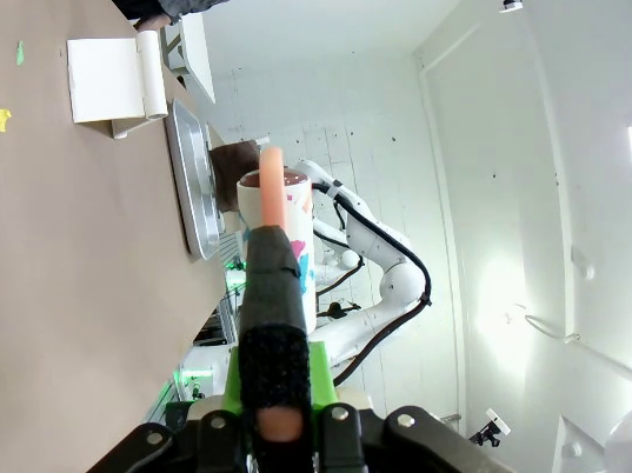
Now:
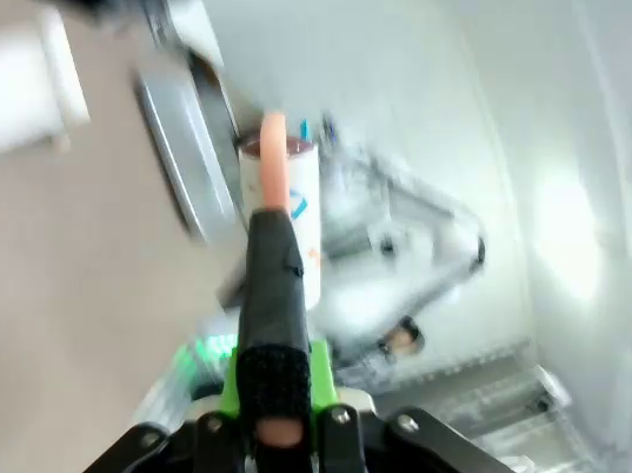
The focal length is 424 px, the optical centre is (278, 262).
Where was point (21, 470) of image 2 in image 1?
[75, 419]
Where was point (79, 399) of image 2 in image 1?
[116, 372]
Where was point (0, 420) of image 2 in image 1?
[65, 369]
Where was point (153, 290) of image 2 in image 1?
[166, 299]
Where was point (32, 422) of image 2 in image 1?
[85, 380]
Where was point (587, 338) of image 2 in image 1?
[524, 415]
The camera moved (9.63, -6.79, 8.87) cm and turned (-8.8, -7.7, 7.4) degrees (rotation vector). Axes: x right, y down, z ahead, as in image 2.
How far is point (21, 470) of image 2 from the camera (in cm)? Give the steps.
In image 1: (75, 419)
Lens distortion: too large to triangulate
Depth by eye ≈ 27.8 cm
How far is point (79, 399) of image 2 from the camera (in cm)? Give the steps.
In image 1: (116, 372)
Lens distortion: too large to triangulate
Depth by eye ≈ 38.4 cm
